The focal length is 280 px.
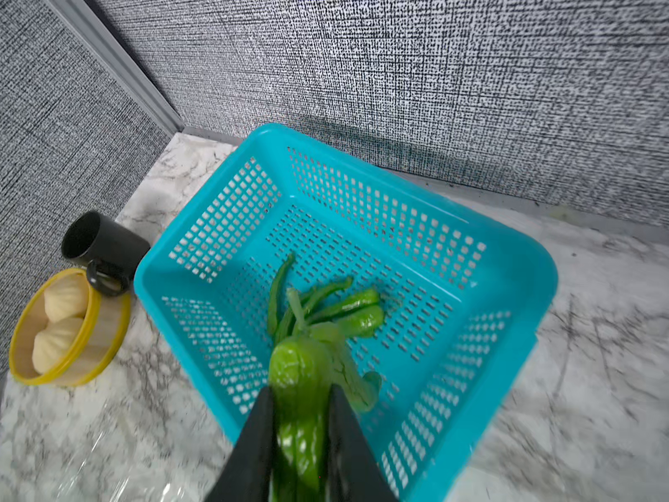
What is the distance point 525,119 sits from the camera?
0.299m

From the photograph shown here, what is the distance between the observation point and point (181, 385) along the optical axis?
14.11 inches

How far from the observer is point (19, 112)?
0.399m

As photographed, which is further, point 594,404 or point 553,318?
point 553,318

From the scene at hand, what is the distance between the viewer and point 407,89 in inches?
13.00

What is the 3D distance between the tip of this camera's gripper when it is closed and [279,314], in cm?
25.6

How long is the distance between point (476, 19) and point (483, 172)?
0.519 ft

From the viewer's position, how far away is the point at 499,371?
206mm

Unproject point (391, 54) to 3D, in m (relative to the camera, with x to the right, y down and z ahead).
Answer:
(0.059, -0.198, 0.308)

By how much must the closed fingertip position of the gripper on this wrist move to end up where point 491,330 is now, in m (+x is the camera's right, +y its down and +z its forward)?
(0.135, 0.010, 0.148)

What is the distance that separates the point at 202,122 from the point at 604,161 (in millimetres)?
647

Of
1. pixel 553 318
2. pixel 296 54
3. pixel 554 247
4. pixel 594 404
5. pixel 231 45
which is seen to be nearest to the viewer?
pixel 594 404

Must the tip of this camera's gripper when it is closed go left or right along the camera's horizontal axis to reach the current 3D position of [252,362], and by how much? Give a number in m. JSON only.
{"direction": "left", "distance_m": 0.085}

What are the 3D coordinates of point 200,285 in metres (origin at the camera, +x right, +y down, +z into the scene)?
(-0.189, 0.044, 0.374)

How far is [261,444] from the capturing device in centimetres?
6.8

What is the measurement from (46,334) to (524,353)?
546mm

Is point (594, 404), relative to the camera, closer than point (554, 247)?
Yes

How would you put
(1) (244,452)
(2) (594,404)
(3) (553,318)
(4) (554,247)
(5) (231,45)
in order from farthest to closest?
(5) (231,45), (4) (554,247), (3) (553,318), (2) (594,404), (1) (244,452)

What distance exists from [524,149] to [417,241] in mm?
144

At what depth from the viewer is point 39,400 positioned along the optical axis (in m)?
0.399

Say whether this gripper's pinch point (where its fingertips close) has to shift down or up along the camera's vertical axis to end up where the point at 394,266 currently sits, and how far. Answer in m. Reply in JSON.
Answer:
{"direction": "up", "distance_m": 0.031}

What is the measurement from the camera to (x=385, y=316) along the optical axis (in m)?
0.310

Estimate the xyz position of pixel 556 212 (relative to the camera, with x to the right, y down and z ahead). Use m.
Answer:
(0.245, -0.041, 0.348)

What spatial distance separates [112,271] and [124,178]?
10.64 inches

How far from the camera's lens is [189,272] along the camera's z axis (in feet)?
1.179

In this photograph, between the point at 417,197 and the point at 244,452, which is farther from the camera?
the point at 417,197
